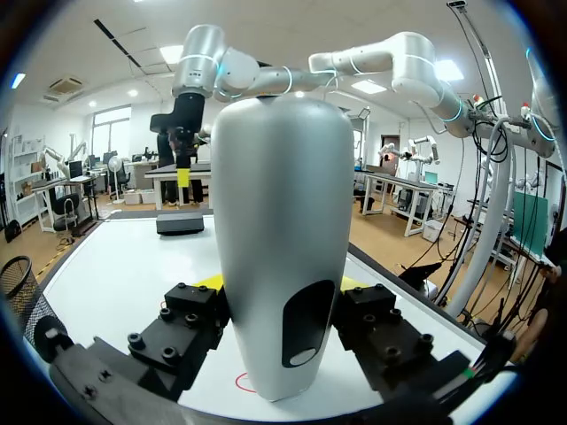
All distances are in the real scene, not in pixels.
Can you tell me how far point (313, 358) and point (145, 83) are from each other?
4.674 metres

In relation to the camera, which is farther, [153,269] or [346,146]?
[153,269]

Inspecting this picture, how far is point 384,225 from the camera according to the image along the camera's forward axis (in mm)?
2703

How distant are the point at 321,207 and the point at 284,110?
0.035m

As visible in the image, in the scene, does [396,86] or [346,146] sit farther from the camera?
[396,86]

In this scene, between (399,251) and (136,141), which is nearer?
(399,251)

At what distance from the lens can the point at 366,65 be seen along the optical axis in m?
0.369

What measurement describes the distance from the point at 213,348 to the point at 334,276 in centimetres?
6.8

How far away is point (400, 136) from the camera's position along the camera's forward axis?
4.850 metres

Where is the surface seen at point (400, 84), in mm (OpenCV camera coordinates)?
(273, -283, 299)

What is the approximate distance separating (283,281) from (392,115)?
20.248ft

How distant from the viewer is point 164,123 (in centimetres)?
28.0

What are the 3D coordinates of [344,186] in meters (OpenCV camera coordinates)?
(0.023, -0.008, 0.067)

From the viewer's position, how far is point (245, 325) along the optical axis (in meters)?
0.077

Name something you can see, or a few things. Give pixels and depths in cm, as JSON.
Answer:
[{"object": "probe", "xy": [282, 222], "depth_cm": 6.2}]

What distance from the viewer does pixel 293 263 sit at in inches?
2.54

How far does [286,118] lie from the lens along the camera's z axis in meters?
0.055

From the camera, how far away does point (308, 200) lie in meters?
0.061
